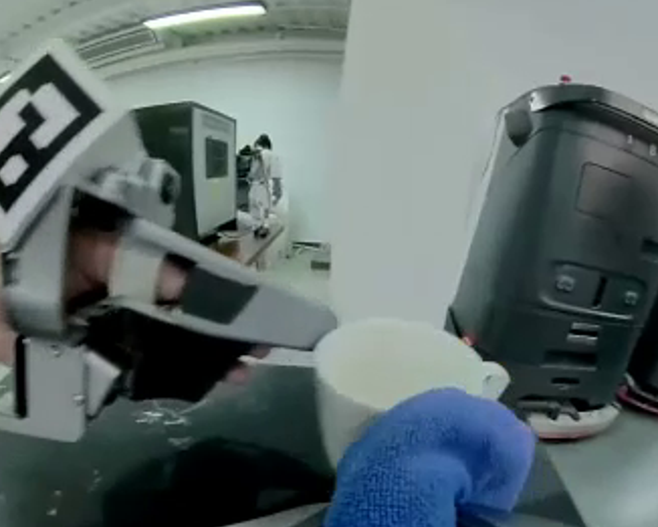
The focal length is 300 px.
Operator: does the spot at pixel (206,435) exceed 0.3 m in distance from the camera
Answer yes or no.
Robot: no
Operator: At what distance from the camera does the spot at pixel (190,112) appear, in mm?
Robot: 917 mm
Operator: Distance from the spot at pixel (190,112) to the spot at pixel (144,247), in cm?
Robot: 97.8 cm
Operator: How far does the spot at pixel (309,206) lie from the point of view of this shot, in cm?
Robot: 398.4 cm
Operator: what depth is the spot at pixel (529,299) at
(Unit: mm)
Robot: 689 mm
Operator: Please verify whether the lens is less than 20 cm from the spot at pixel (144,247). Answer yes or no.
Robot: yes
